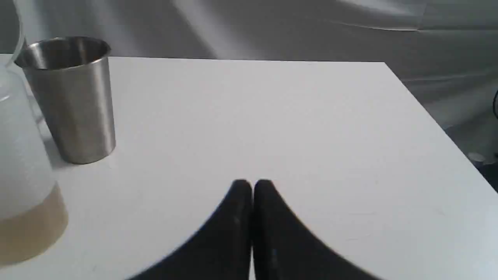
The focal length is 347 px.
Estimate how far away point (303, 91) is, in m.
0.609
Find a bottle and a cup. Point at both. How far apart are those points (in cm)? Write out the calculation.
Bottle: pixel (23, 175), depth ≈ 26.6 cm
Cup: pixel (72, 99), depth ≈ 35.4 cm
Gap in the image plane ≈ 6.6 cm
Depth gap = 35.4 - 26.6 = 8.8 cm
Straight-line distance = √(gap in the image plane² + depth gap²) = √(6.6² + 8.8²) = 11.0 cm
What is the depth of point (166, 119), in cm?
48.9
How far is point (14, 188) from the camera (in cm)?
26.4
